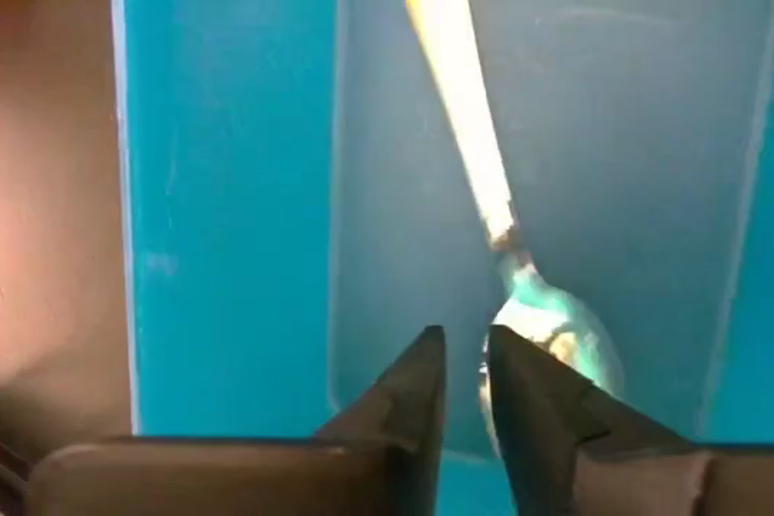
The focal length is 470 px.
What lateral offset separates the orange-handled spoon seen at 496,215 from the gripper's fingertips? 0.012 meters right
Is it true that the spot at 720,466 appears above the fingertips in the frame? no
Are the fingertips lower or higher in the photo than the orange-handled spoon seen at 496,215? lower
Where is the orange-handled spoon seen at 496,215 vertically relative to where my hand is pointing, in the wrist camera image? 0.022 meters up
